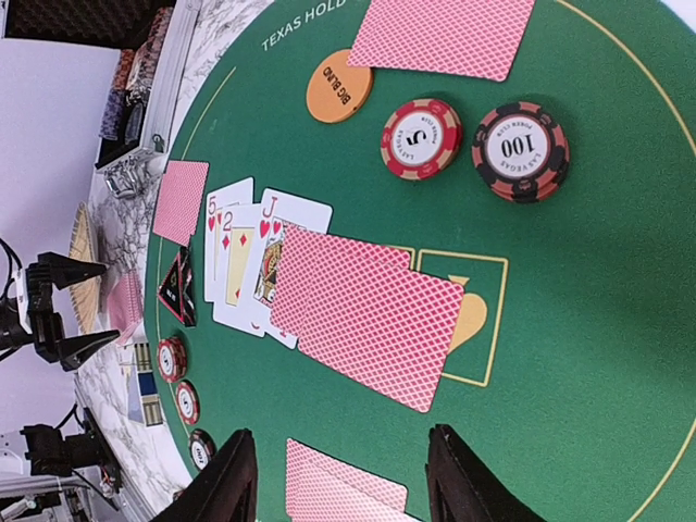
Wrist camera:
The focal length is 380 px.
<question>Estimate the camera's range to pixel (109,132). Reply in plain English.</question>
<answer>Maybe 44.3 cm.</answer>
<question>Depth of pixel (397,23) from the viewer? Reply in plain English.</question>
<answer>Somewhere near 18.4 cm.</answer>
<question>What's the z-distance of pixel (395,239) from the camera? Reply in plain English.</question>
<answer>I'd say 18.1 cm.</answer>
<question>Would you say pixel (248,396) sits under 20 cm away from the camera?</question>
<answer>no</answer>
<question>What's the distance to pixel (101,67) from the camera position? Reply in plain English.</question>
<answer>58.4 cm.</answer>
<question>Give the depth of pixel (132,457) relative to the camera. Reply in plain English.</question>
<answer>42.1 cm from the camera.</answer>
